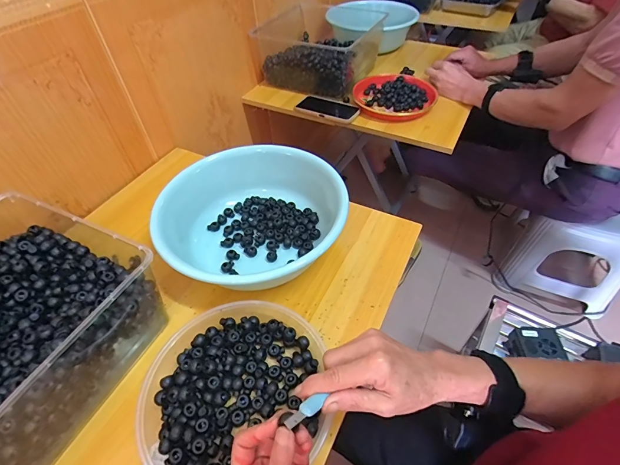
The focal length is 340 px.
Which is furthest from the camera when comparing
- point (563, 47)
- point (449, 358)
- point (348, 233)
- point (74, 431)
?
point (563, 47)

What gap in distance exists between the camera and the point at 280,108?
35.38 inches

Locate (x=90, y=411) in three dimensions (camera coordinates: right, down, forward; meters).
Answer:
(-0.269, 0.219, 0.413)

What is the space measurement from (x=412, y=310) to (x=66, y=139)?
3.113ft

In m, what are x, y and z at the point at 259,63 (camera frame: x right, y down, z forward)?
(-0.142, -0.473, 0.944)

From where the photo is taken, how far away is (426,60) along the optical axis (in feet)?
3.310

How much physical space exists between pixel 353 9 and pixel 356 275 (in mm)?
825

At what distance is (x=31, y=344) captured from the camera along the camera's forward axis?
0.389 meters

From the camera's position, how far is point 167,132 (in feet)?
2.560

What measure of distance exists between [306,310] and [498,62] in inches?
34.60

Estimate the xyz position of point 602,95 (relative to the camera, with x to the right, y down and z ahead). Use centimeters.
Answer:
(54.8, -25.6, 63.1)

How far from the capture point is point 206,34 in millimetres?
769

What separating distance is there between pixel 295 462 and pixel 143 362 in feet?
0.965

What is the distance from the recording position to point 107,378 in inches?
16.46

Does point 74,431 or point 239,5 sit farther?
point 239,5

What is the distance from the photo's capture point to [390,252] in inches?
22.57

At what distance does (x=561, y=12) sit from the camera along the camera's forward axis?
102.1 centimetres

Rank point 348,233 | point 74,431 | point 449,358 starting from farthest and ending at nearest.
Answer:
point 348,233 → point 74,431 → point 449,358

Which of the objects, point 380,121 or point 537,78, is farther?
point 537,78

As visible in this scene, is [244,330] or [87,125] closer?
[244,330]

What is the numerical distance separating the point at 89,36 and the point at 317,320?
60.1 centimetres

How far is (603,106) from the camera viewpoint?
25.52 inches

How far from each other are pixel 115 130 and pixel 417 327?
908 mm
